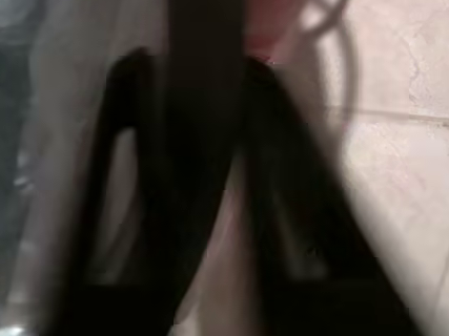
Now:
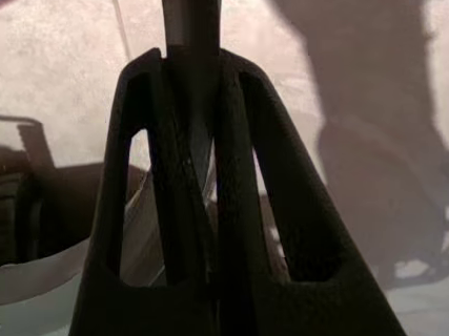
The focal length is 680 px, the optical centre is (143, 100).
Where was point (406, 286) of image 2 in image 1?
out of view
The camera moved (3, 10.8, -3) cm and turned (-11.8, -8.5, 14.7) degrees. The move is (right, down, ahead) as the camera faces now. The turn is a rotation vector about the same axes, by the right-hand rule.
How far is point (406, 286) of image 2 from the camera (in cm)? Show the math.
Same point in image 1: out of view, so can't triangulate
Depth ≈ 75.8 cm
